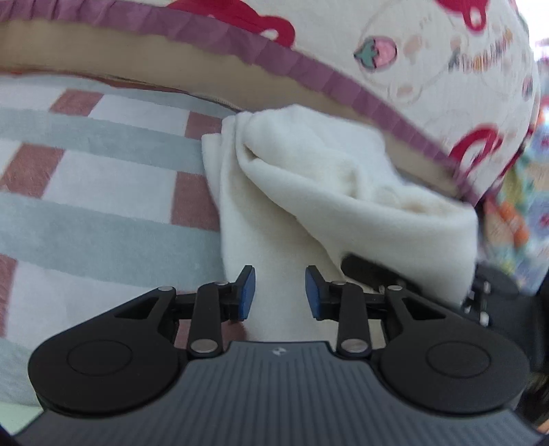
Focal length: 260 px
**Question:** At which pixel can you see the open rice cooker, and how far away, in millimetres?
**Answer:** Open rice cooker not visible

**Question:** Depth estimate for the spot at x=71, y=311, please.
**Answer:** About 154 mm

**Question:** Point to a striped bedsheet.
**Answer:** x=103, y=172

